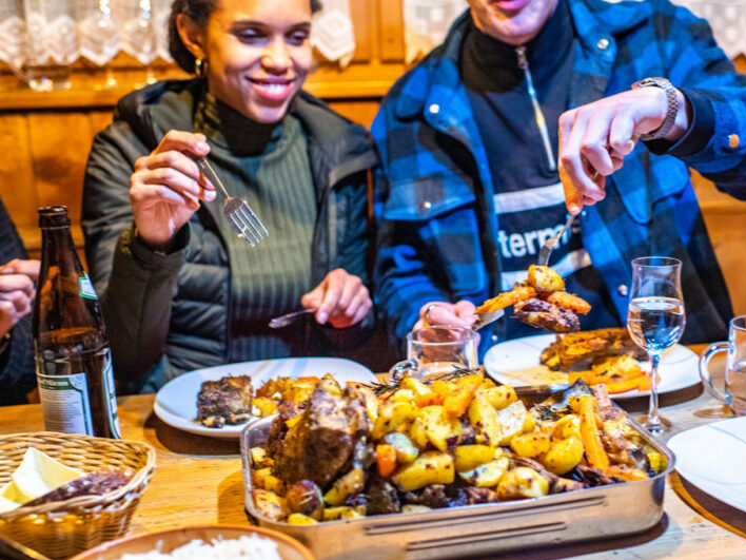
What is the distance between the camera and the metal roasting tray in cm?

93 cm

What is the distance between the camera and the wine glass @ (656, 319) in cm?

116 cm

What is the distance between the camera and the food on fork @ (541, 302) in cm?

128 cm

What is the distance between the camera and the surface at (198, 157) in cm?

139 cm

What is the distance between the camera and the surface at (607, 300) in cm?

176 cm

